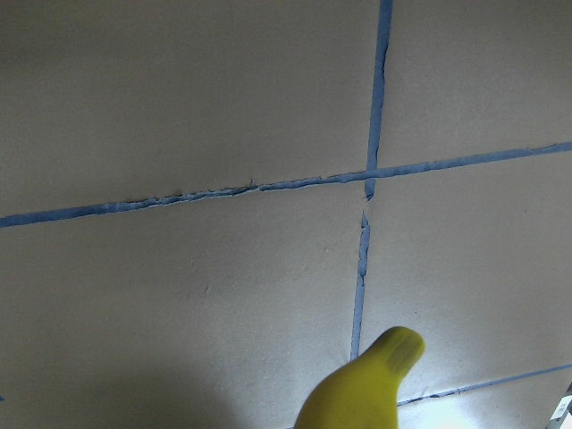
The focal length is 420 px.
[request] What's the length of the vector from the spot at pixel <268, 157> to the spot at pixel <79, 231> in metres? A rough figure will do. Just the number.
[reply] 0.17
[request] distance from camera to the spot at pixel <325, 76> in metres? A rough figure will do. Just the number.
[reply] 0.32
[request] The spot at pixel <268, 157> — depth in metres? A rough figure will do. Just the number.
[reply] 0.35
[request] camera to the spot at pixel <423, 22> distance pls
(in metres) A rough figure will do. Just the number.
[reply] 0.32
[request] Is the spot at pixel <300, 87> less than 0.63 m out from the lens? Reply YES or NO.
[reply] YES
